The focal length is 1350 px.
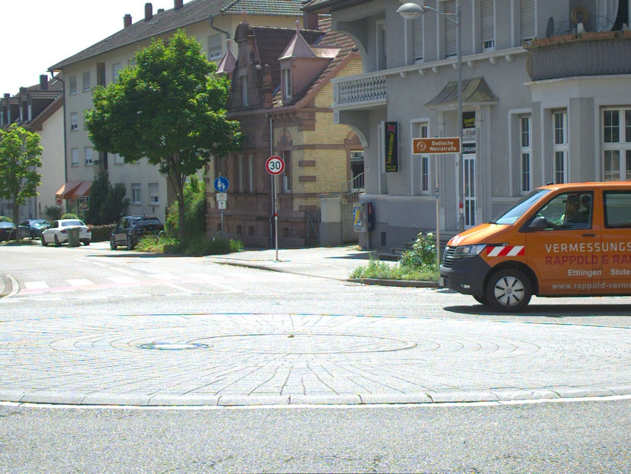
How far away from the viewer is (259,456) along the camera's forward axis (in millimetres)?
7623

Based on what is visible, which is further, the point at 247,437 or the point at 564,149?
the point at 564,149

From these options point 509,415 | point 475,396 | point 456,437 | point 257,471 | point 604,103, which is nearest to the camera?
point 257,471

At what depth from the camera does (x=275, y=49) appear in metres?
57.4

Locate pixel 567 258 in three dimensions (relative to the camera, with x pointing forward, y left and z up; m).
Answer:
(19.92, -3.72, -0.31)

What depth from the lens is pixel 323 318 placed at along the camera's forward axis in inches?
723

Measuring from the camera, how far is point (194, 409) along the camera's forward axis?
9247 millimetres

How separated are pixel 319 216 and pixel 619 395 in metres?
43.1

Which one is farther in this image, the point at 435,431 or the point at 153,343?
the point at 153,343

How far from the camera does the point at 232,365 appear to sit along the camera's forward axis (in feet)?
39.6

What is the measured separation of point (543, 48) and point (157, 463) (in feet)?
92.0

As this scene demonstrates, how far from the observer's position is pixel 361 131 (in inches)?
2108

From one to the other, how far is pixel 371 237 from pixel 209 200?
1742 cm

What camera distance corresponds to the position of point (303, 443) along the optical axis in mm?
8115

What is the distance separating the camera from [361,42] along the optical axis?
5497cm

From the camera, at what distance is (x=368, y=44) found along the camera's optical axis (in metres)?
46.7

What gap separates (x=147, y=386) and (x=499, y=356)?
4.18m

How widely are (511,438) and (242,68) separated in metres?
53.7

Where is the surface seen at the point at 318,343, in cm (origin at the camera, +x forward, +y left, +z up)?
(1432, -3, -112)

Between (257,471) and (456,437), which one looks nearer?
(257,471)

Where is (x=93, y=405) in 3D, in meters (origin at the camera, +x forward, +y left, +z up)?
(9.45, 1.55, -1.16)

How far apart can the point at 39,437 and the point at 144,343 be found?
576 cm

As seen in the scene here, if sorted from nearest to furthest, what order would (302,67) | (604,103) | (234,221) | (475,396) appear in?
(475,396), (604,103), (302,67), (234,221)
